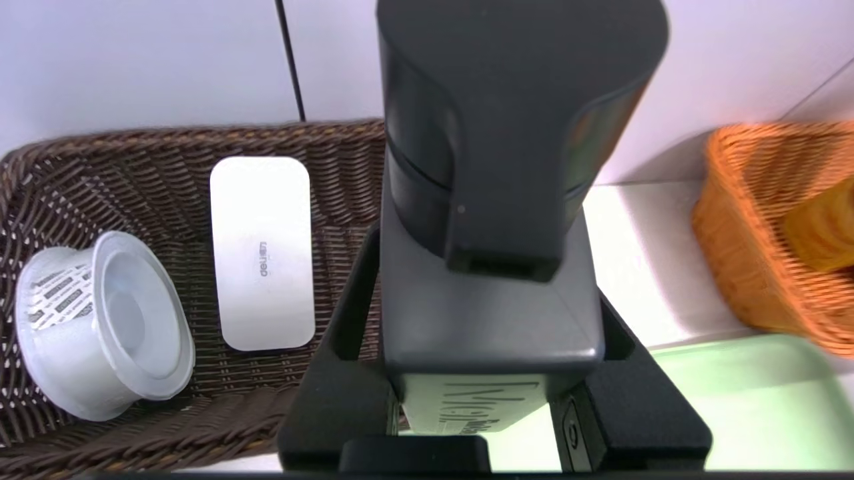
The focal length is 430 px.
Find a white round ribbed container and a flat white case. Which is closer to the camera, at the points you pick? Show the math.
White round ribbed container: pixel (100, 327), depth ≈ 22.1 cm
Flat white case: pixel (263, 253), depth ≈ 28.1 cm
Compare the depths: 22.1 < 28.1
Closer: white round ribbed container
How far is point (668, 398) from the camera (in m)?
0.10
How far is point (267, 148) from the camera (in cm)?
29.1
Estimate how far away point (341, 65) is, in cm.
26.0
